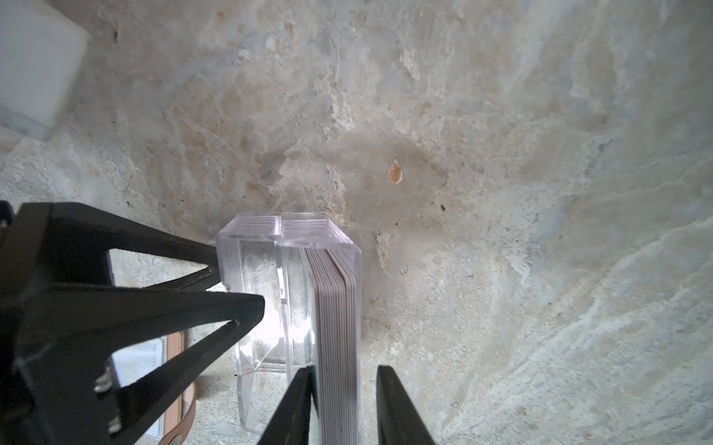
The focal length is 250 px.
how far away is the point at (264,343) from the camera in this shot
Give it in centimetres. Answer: 17.9 cm
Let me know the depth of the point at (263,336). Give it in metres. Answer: 0.177 m
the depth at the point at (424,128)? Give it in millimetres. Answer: 139 mm
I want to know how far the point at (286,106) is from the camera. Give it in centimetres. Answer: 14.5 cm
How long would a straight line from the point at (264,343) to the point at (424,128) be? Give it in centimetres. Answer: 16.8 cm
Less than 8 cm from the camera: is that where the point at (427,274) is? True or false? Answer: false
